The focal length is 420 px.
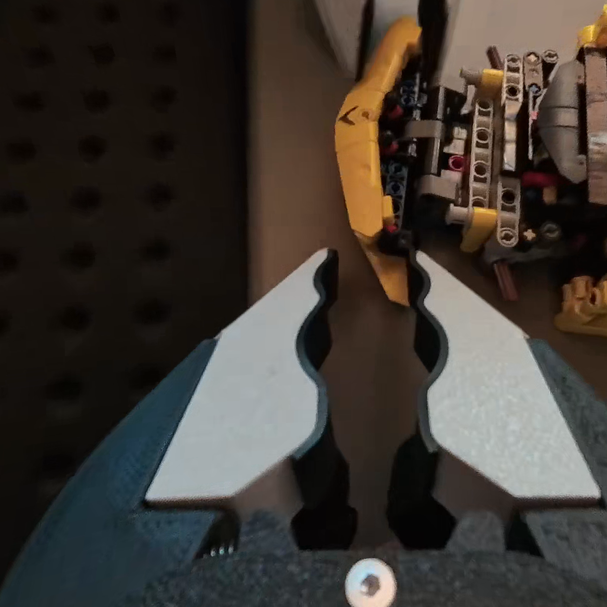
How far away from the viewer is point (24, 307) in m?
0.15

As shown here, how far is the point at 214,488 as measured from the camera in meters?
0.07

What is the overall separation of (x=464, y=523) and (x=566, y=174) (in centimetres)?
11.6

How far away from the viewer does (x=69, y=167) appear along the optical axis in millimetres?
166

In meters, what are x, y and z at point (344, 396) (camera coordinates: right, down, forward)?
(0.017, 0.033, 0.150)

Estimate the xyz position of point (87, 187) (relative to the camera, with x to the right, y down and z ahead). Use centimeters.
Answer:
(-7.1, -4.1, 16.3)

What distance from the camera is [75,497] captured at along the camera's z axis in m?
0.07

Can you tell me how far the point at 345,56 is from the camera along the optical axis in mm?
149

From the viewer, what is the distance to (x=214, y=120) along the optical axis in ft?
0.56

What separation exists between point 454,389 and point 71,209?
0.14m

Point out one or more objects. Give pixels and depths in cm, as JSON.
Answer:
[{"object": "small brown pin", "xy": [506, 283], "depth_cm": 14.8}]

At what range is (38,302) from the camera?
15.1 centimetres

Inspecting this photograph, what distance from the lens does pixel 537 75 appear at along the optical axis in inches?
5.87
